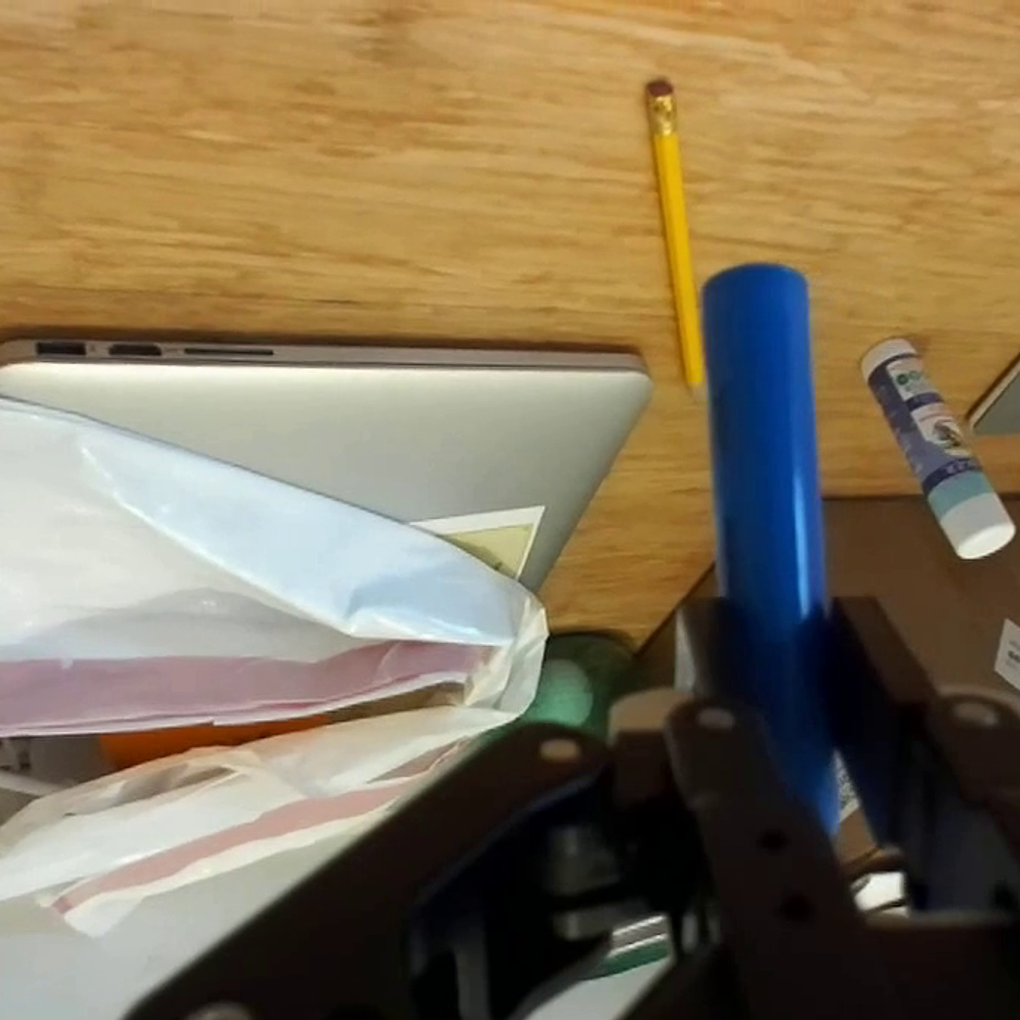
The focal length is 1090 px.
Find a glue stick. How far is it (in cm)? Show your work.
Location: (935, 448)
Opposite edges: (876, 346), (992, 553)
Span in the image = √((992 − 876)² + (553 − 346)²) = 237 px
True span ≈ 9.5 cm
Depth = focal length × true span ÷ span in the image = 1090 × 9.5 ÷ 237 = 43.7 cm
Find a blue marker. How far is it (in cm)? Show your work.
Location: (761, 431)
Opposite edges: (718, 554), (823, 548)
Span in the image = √((823 − 718)² + (554 − 548)²) = 105 px
True span ≈ 1.5 cm
Depth = focal length × true span ÷ span in the image = 1090 × 1.5 ÷ 105 = 15.6 cm
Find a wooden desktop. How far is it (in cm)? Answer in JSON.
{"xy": [221, 149], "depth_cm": 28.0}
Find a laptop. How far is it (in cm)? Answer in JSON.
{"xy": [398, 412], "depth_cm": 36.8}
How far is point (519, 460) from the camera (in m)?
0.41
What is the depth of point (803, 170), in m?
0.35
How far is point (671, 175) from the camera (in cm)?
32.6
